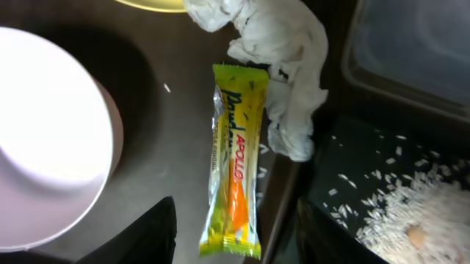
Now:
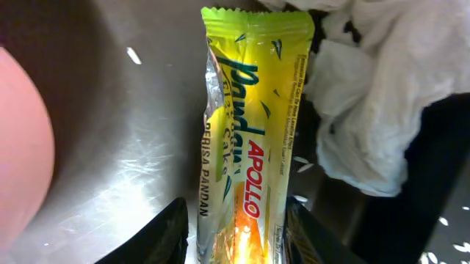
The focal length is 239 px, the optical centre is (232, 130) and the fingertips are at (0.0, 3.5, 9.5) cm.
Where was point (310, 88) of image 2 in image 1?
[266, 104]
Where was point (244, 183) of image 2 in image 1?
[234, 159]
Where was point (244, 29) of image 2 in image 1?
[233, 75]
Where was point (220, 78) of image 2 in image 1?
[222, 100]
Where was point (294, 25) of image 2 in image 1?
[259, 74]
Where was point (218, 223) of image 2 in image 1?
[220, 176]
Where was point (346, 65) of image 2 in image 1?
[280, 92]
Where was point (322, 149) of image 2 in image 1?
[270, 137]
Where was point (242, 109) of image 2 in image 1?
[233, 117]
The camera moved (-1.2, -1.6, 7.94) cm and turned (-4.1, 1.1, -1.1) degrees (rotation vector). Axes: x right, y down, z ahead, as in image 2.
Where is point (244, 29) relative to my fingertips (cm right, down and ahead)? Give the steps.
Match in image 1: (233, 75)
Lens distortion: small
Corrected for the turn = (233, 75) rotated by (4.1, -1.1, 1.1) degrees = (230, 57)
Parallax in y = 57 - 29 = 28 px
Pixels from centre = 57 - 130 = -73 px
Depth = (focal length * move down - pixels from centre * move ahead) / parallax = (239 * (-1.6) - (-73) * 7.94) / 28 = (-382.4 - (-579.62)) / 28 = 197.22 / 28 = 7.0 cm
Right of the camera = (x - centre x) * depth / focal length = (244 - 232) * 7.0 / 239 = 0.4 cm
Down from the camera = (y - centre y) * depth / focal length = (29 - 130) * 7.0 / 239 = -3.0 cm
Offset = (right, down, depth) - fingertips = (0.4, -3.0, 7.0) - (0.0, 3.5, 9.5) = (0.4, -6.5, -2.5) cm
Between the fingers? no
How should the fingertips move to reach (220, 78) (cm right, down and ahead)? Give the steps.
Match in image 1: (222, 100)
Lens distortion: small
Corrected for the turn = (222, 100) rotated by (4.1, -1.1, 1.1) degrees = (218, 82)
Parallax in y = 82 - 78 = 4 px, too small to triangulate
Estimated depth: about 8.3 cm
Right of the camera = (x - centre x) * depth / focal length = (220 - 232) * 8.3 / 239 = -0.4 cm
Down from the camera = (y - centre y) * depth / focal length = (78 - 130) * 8.3 / 239 = -1.8 cm
Offset = (right, down, depth) - fingertips = (-0.4, -1.8, 8.3) - (0.0, 3.5, 9.5) = (-0.4, -5.3, -1.2) cm
Between the fingers? no
